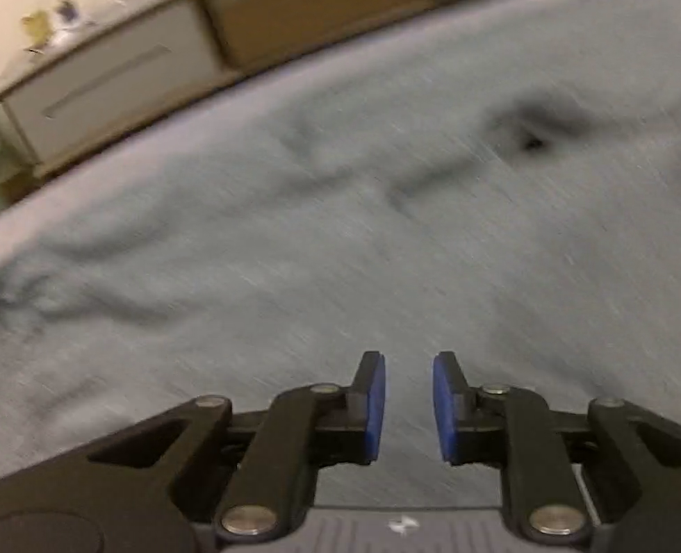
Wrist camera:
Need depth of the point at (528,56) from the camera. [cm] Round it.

I'd estimate 38 centimeters.

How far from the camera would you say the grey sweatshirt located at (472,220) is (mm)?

Depth: 282 millimeters.

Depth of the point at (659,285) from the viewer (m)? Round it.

About 0.22 meters.

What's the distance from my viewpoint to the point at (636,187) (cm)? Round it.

The depth is 26 centimeters.

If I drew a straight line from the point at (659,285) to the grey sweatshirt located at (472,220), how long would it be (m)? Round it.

Best guess: 0.11 meters.

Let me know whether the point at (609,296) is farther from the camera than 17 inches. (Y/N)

N

